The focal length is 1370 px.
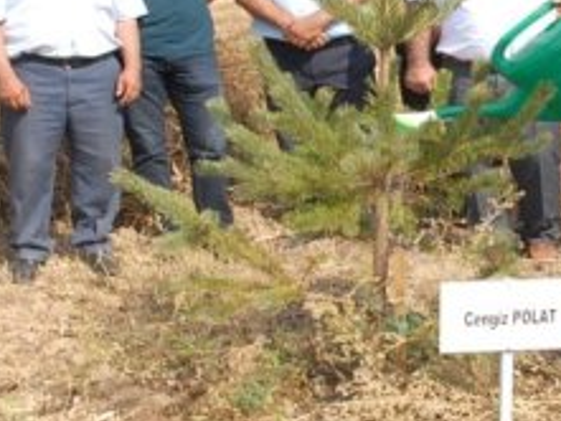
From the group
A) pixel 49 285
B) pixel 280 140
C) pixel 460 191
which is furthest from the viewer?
pixel 280 140

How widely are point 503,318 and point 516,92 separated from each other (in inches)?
37.7

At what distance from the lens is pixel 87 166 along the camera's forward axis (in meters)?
6.07

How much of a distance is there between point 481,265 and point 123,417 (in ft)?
3.88

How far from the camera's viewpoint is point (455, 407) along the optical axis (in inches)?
155

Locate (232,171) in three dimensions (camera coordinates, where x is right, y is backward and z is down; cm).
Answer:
(-13, -397, -11)

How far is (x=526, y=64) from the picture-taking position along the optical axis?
13.9 feet

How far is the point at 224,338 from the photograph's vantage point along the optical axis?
4681 mm

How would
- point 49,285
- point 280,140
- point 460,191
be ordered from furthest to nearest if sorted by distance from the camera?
point 280,140 > point 49,285 > point 460,191

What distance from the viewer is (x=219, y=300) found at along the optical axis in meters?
3.95

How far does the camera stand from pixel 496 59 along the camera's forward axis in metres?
4.25

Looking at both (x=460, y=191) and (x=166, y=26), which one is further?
(x=166, y=26)

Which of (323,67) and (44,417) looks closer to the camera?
(44,417)

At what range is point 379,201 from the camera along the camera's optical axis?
13.3ft

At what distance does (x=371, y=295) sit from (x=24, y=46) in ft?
7.63

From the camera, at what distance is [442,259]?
18.5 ft

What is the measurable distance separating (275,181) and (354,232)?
303mm

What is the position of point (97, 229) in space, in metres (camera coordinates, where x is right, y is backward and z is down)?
(-0.79, -6.13, 0.08)

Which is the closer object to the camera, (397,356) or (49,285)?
(397,356)

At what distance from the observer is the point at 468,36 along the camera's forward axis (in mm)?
5910

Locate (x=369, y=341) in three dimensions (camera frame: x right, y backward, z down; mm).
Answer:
(266, -4116, 392)

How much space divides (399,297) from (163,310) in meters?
1.27

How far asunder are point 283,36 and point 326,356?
2.36 metres
